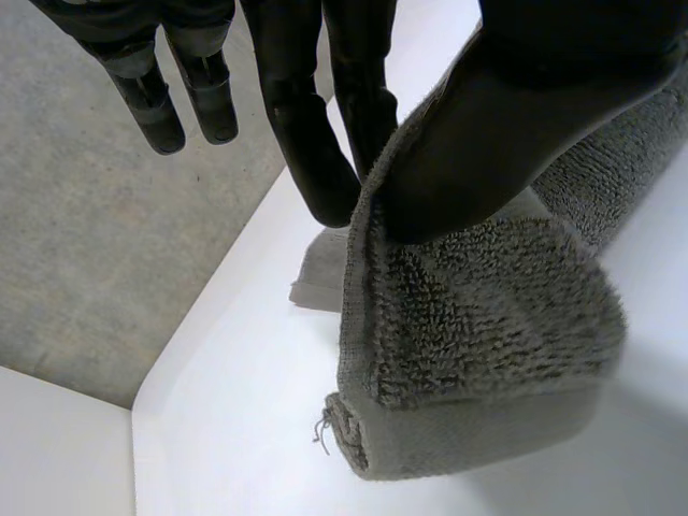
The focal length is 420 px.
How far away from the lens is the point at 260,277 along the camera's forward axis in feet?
1.64

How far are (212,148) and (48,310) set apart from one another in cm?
32.2

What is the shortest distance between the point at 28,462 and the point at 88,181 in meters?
0.35

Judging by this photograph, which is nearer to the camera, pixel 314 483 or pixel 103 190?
pixel 314 483

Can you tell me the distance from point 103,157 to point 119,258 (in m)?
0.14

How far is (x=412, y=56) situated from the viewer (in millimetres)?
529

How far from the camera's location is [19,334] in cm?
57.1

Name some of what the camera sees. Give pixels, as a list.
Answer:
- towel [474,333]

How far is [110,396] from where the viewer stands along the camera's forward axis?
2.094 ft

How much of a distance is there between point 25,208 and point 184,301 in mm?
242

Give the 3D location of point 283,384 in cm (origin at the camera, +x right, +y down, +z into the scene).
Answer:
(-5.0, 10.0, 34.4)

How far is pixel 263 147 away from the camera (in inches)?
26.41

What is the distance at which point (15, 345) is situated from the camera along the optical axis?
0.57 metres

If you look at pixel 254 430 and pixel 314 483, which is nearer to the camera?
pixel 314 483

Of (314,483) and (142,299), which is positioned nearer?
(314,483)

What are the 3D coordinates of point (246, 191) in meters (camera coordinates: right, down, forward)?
(-0.157, -0.111, 0.672)

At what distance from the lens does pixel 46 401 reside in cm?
54.3

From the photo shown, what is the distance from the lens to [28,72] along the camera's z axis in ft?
1.70
